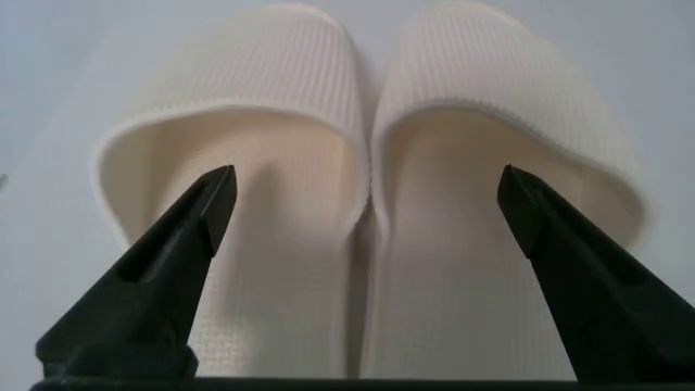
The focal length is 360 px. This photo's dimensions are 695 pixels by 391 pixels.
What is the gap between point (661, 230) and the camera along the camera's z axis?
17.6cm

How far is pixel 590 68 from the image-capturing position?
0.21 m

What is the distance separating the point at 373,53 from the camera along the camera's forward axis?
197 mm

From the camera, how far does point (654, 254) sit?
0.556ft

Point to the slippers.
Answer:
[293, 120]
